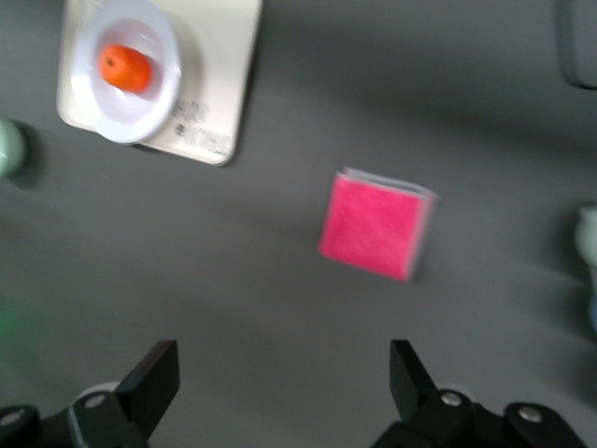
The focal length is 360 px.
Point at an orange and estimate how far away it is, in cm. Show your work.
Pixel: (125, 67)
Edges: (115, 87), (134, 49)
Size in the image = sqrt((134 - 115)**2 + (87 - 49)**2) = 42 px
Physical size ~ 6.5 cm
Distance = focal length * physical size / size in the image = 360 * 6.5 / 42 = 55.7 cm
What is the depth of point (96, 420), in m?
0.099
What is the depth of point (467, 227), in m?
0.438
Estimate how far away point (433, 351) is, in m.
0.470
